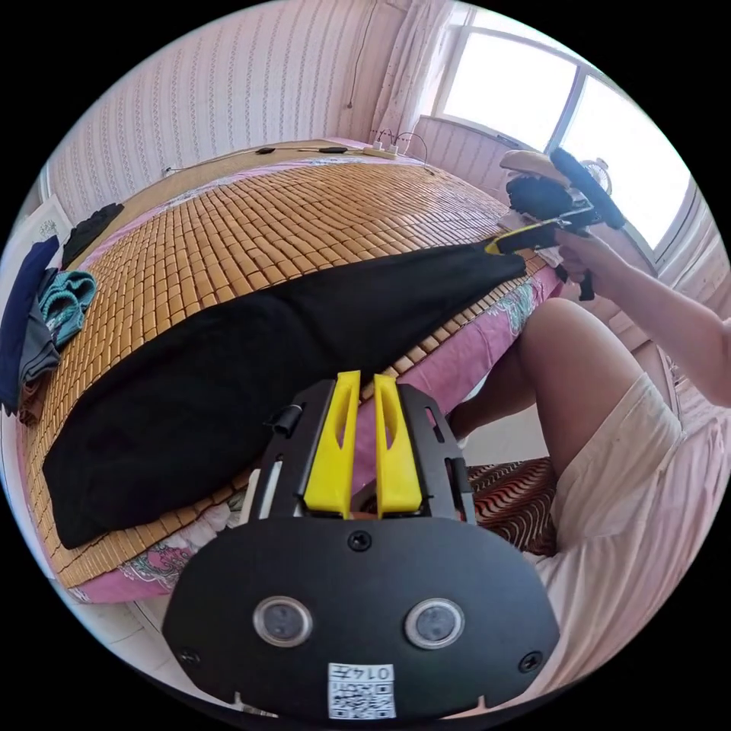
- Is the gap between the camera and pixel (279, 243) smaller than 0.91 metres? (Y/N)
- Y
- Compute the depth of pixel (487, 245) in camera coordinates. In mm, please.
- around 568 millimetres
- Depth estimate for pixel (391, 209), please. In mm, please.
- around 597 millimetres
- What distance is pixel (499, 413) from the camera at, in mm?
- around 691 millimetres
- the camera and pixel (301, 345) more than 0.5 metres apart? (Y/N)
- N
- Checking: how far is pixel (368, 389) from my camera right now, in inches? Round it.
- around 11 inches
